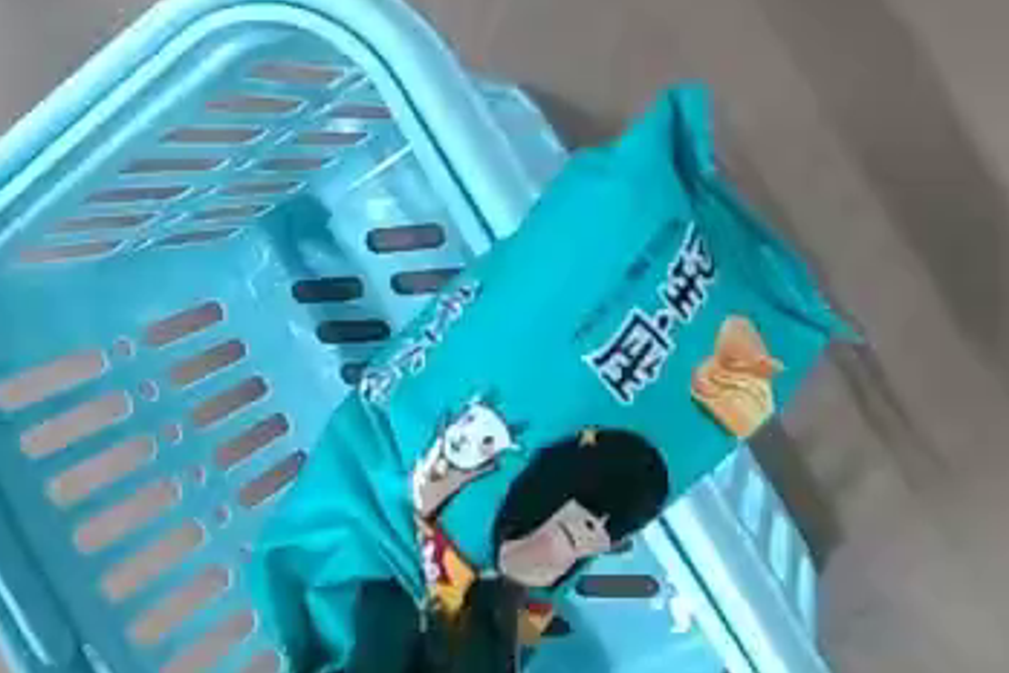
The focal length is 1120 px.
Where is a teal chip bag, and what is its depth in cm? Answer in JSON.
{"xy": [637, 327], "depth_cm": 15.1}
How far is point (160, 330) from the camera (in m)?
0.455
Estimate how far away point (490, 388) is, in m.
0.150
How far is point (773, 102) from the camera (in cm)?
43.1
